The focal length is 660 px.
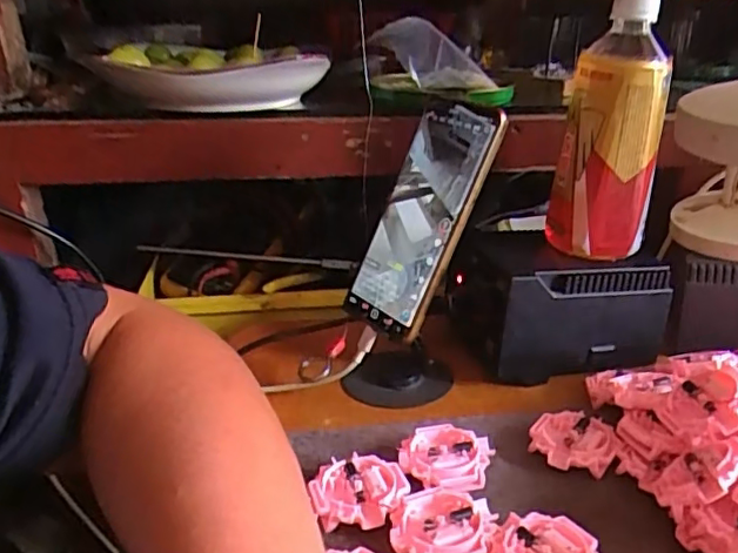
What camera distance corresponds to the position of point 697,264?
0.503m

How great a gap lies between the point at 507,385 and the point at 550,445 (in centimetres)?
9.7

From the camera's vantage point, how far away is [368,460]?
38.2cm

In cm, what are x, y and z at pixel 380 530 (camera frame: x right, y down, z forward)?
(0.6, 13.3, 34.1)

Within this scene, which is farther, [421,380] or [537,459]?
[421,380]

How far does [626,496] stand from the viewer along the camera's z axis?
1.208 feet

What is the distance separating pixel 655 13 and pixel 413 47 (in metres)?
0.228

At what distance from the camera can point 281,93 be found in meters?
0.535

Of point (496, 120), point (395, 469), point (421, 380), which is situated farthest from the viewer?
point (421, 380)

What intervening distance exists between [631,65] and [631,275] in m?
0.148

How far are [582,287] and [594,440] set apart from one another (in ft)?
0.405

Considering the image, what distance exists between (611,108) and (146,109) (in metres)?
0.361

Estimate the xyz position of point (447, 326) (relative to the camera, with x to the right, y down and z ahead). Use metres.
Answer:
(0.066, 0.042, 0.549)

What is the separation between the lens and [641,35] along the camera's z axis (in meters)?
0.488

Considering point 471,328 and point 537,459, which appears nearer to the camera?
point 537,459

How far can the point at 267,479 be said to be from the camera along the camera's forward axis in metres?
0.246

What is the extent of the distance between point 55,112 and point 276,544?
44.9 cm

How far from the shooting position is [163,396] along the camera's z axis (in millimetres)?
268

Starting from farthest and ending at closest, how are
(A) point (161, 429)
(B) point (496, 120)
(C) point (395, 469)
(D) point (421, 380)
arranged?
1. (D) point (421, 380)
2. (B) point (496, 120)
3. (C) point (395, 469)
4. (A) point (161, 429)

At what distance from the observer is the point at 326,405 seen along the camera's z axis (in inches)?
18.71

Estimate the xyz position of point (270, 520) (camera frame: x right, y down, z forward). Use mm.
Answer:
(-34, 85, 230)

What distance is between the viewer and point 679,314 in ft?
1.637

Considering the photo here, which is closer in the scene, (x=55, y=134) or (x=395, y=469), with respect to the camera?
(x=395, y=469)
